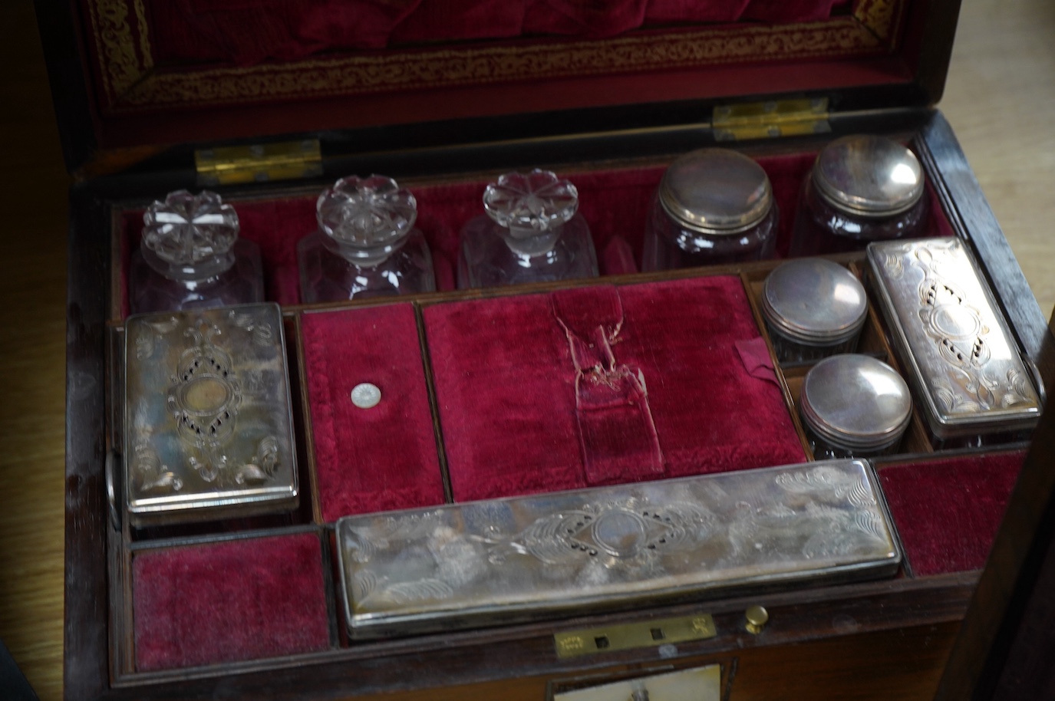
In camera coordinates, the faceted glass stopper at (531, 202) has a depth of 26.5 inches.
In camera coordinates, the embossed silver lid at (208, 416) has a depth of 24.0 inches.
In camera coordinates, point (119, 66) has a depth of 26.3 inches.
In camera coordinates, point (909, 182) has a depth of 26.6 inches.
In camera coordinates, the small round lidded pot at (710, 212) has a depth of 26.3 inches.
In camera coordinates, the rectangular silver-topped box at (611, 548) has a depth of 22.9 inches.
